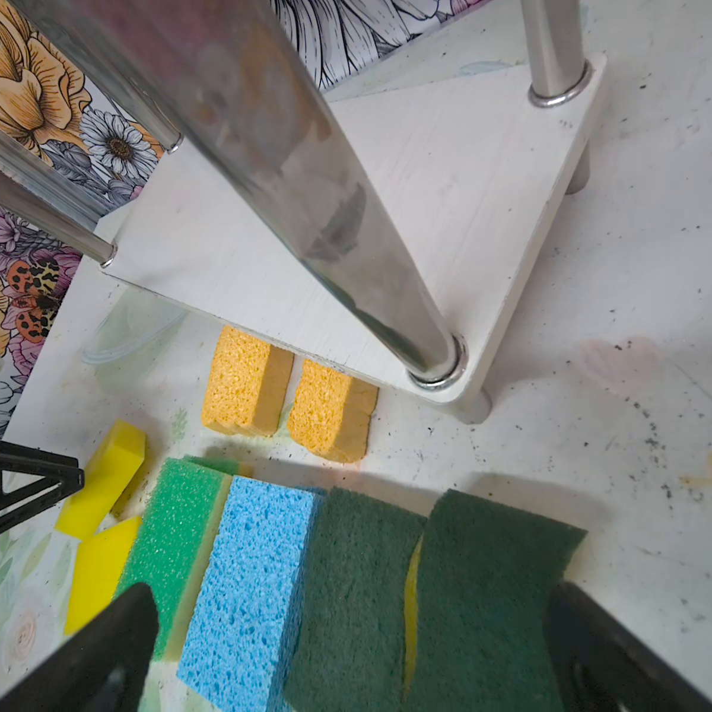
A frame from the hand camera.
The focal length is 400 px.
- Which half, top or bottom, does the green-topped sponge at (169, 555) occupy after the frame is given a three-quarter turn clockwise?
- Bottom
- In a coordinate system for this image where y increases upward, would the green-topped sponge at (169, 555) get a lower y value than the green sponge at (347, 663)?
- No
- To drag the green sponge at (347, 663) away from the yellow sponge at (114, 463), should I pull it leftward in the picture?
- No
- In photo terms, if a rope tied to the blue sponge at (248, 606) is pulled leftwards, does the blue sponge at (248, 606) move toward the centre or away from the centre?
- Away from the centre
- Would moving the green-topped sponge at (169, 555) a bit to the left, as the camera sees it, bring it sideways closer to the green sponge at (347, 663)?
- No
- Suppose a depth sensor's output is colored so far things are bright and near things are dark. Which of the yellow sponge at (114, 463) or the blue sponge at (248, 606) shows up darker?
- The blue sponge
